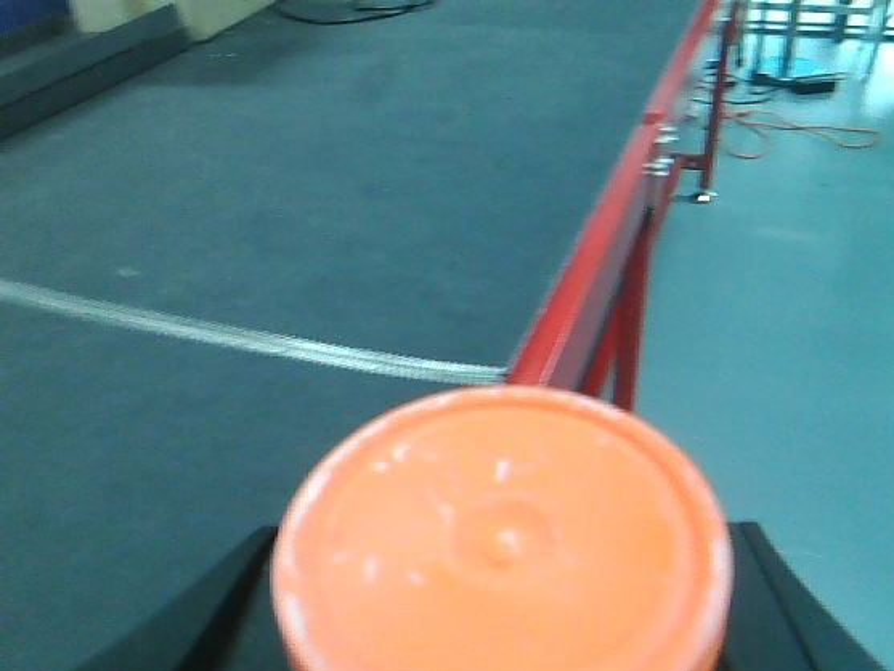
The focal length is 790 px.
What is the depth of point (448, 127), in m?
1.106
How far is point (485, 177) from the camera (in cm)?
98.3
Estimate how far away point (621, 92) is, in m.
1.205
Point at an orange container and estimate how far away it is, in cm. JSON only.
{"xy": [501, 562], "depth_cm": 8.7}
